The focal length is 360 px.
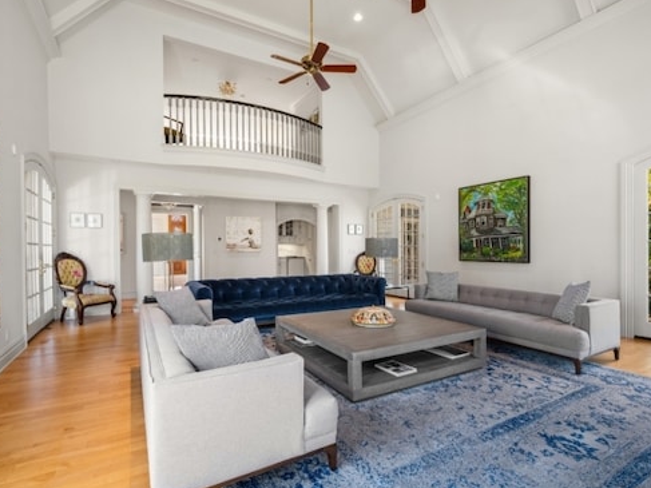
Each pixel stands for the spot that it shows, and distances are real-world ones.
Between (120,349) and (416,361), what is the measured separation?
126 inches

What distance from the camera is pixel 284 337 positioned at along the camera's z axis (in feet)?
12.6

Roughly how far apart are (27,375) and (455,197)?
651 cm

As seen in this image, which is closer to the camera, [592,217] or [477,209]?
[592,217]

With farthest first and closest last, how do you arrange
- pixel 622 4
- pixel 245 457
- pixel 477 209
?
pixel 477 209
pixel 622 4
pixel 245 457

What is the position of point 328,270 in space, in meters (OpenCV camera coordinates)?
(0.07, 0.66, 8.83)

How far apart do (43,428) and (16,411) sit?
45 centimetres

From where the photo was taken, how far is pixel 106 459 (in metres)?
1.96

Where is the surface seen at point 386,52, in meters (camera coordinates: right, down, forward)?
(1.22, -3.79, 7.16)

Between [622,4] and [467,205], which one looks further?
[467,205]

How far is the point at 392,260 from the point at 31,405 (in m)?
6.97

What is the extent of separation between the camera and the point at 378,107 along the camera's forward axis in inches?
329

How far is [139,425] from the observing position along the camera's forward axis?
2.33 meters

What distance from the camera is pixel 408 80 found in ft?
24.0

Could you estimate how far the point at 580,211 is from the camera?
16.2 feet

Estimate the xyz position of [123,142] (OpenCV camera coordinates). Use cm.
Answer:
(-336, -169, 598)

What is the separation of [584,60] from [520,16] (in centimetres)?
114

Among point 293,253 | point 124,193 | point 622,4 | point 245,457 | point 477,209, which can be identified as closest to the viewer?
point 245,457

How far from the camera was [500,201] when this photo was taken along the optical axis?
231 inches

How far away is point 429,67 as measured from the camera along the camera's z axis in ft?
22.3

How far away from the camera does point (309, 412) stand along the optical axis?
173cm

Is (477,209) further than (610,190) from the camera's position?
Yes

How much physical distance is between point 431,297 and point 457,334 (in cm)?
201
